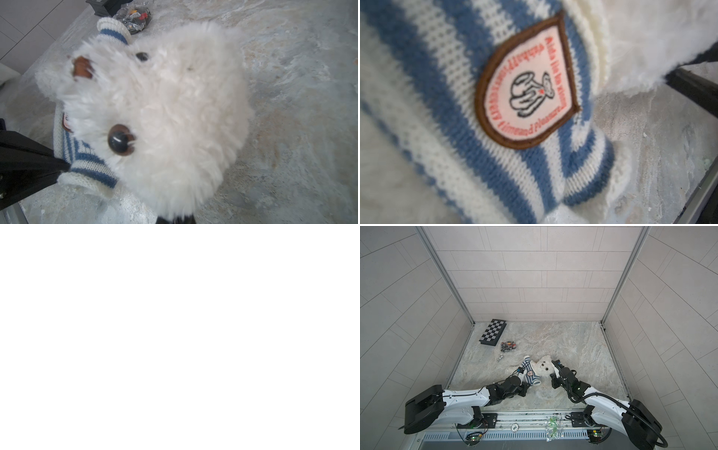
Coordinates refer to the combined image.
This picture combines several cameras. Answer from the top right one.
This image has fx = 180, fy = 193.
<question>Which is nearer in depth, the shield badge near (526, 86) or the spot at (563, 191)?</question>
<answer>The shield badge near (526, 86)</answer>
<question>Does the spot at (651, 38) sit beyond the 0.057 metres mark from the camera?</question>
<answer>Yes</answer>
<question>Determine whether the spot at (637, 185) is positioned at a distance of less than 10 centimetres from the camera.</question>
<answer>No</answer>
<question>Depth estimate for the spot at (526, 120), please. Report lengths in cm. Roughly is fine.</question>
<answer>6 centimetres</answer>
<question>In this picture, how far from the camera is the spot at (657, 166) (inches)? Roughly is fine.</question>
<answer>10 inches</answer>
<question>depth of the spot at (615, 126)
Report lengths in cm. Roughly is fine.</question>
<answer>22 centimetres</answer>
